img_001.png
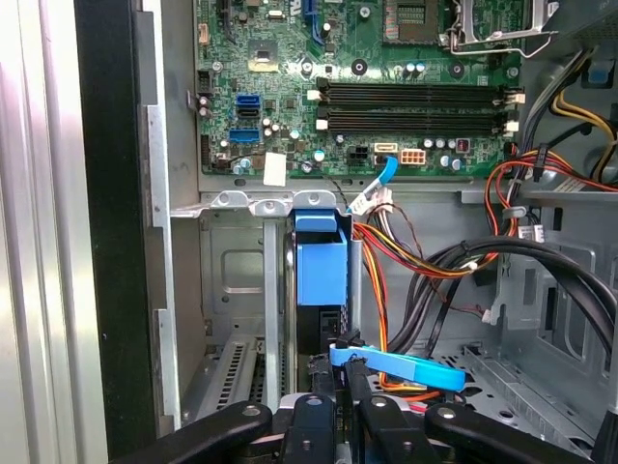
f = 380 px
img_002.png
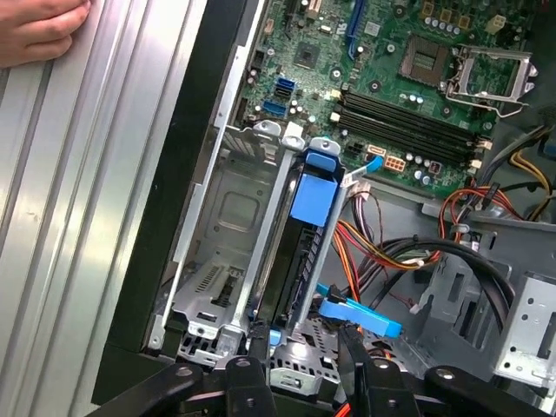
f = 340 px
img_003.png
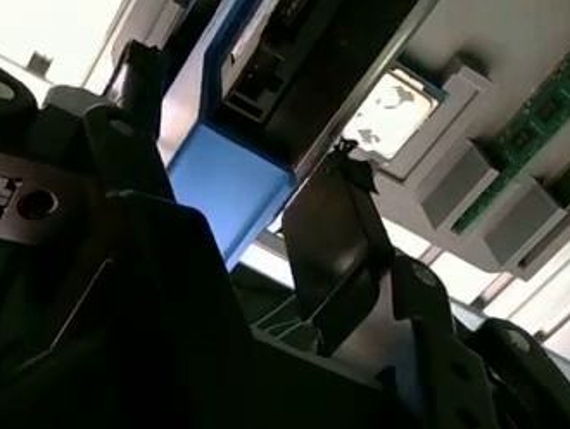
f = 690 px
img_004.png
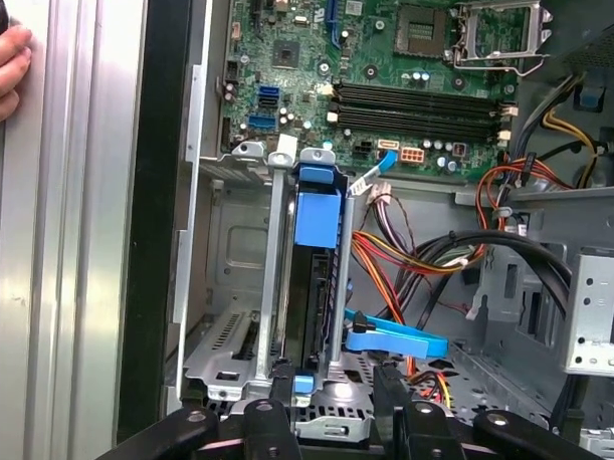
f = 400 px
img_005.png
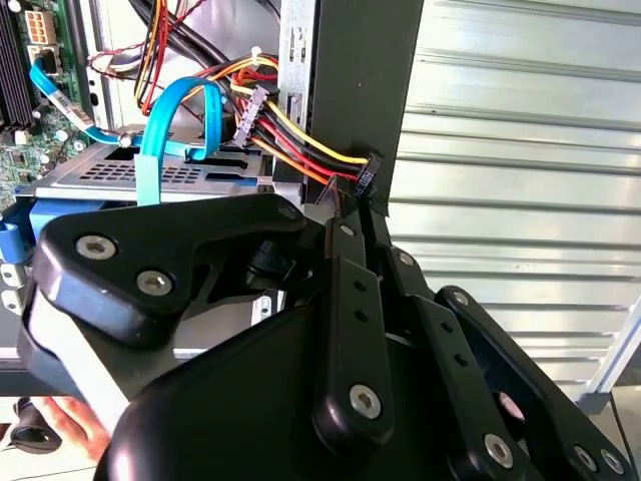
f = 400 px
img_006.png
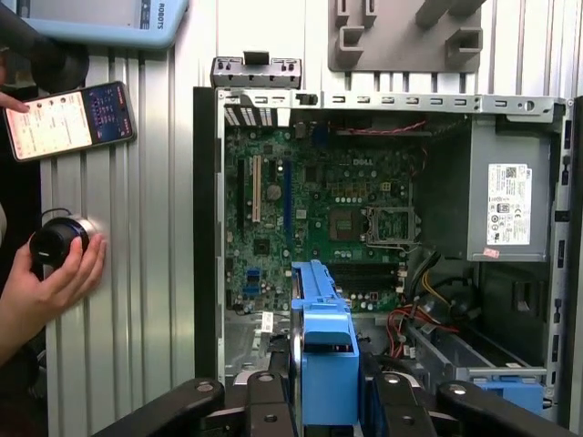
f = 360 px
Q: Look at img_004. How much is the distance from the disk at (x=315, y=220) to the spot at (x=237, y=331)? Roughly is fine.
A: 13 cm
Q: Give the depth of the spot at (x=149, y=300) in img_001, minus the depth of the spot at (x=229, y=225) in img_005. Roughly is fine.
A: 4 cm
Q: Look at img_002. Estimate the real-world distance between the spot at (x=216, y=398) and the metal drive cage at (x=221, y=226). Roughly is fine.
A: 26 cm
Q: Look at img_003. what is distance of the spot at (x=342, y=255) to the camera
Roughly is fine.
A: 13 cm
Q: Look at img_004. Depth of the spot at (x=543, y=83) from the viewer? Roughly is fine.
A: 35 cm
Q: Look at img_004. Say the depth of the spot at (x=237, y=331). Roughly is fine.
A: 28 cm
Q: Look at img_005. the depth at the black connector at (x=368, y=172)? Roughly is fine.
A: 15 cm
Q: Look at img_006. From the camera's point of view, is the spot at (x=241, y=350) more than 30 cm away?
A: yes
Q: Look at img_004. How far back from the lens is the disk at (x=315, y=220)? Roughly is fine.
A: 20 cm
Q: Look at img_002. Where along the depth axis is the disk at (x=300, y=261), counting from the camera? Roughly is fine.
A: 20 cm
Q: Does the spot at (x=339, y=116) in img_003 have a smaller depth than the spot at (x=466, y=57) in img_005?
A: yes
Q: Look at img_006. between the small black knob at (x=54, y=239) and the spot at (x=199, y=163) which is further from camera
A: the small black knob at (x=54, y=239)
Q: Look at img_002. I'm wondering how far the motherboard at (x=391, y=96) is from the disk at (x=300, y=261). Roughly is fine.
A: 22 cm
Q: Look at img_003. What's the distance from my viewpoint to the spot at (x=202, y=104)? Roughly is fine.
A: 13 cm
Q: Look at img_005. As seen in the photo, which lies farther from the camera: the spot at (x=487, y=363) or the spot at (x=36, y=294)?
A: the spot at (x=487, y=363)
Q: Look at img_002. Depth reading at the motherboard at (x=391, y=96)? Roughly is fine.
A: 33 cm
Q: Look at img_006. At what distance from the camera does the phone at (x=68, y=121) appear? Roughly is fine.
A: 47 cm
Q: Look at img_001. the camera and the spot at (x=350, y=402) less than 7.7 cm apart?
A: no
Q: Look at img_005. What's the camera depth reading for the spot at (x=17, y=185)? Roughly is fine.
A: 31 cm
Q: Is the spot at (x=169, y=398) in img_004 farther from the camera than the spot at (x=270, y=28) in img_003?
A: yes
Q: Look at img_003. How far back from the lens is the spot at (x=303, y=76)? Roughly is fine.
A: 12 cm
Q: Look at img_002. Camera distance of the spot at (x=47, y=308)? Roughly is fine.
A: 36 cm
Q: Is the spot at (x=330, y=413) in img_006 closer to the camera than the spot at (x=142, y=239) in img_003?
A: no
